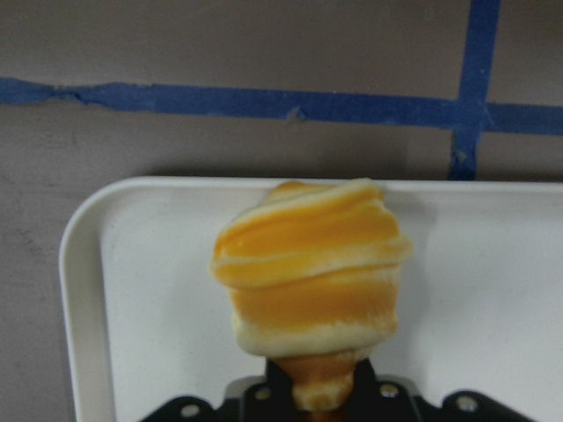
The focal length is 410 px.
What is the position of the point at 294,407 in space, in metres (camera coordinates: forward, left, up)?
(0.109, -0.003, -0.053)

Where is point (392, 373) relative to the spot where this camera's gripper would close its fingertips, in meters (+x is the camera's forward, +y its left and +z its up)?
(0.002, -0.032, -0.007)

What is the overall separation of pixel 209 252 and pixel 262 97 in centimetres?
6.0

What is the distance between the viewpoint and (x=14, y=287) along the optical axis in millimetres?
163

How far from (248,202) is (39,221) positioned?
82 millimetres

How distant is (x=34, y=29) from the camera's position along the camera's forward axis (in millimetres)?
142

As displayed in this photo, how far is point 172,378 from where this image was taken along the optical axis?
0.546 ft

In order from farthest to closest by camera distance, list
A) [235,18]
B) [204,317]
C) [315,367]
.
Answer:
[204,317] → [235,18] → [315,367]

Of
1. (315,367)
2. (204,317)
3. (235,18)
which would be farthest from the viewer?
(204,317)

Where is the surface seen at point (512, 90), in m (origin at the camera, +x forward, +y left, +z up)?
(0.141, -0.079, 0.042)

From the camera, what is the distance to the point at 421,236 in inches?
5.92

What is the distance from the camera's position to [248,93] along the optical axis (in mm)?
144

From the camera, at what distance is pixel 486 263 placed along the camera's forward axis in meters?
0.152

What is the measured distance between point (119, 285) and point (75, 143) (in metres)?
0.056

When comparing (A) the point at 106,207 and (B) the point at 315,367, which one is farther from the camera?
(A) the point at 106,207

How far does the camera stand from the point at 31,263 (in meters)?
0.161

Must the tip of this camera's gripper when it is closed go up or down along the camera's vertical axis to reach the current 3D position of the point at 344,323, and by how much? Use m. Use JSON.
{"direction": "up", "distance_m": 0.026}

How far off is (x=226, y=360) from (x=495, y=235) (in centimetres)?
11.4

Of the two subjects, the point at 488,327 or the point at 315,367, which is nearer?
the point at 315,367

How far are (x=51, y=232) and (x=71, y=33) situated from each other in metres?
0.074

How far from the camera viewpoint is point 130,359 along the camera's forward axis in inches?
6.50

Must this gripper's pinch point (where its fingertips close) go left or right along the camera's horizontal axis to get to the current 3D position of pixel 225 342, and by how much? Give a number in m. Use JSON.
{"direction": "left", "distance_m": 0.035}

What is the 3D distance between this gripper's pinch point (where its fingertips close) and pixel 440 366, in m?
0.050

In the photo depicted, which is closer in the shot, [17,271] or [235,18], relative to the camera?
[235,18]

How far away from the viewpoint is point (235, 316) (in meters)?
0.126

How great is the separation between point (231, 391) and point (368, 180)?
0.072 metres

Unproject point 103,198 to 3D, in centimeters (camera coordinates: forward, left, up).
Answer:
(14.3, 6.3, 0.4)
